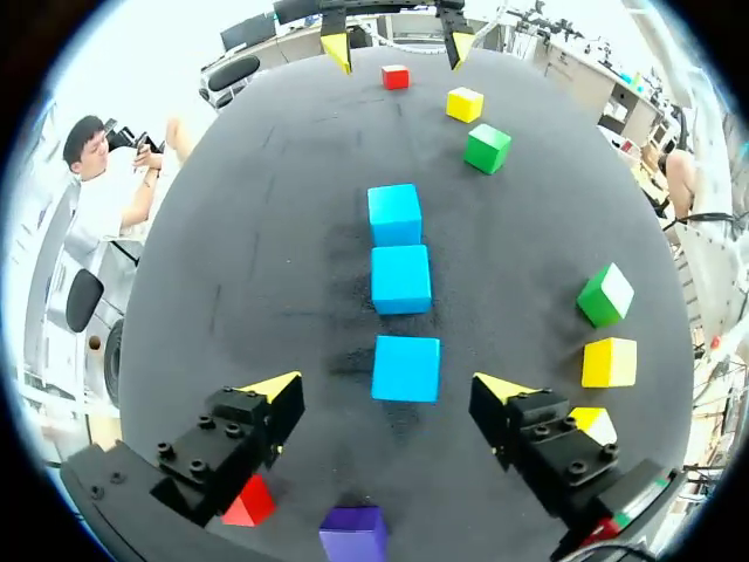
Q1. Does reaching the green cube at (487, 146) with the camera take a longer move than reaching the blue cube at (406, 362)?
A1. Yes.

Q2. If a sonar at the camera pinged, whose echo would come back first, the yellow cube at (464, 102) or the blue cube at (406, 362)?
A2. The blue cube.

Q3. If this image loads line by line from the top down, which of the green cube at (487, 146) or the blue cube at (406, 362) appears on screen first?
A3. The green cube.

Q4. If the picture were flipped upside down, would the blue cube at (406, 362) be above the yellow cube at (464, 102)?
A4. Yes.

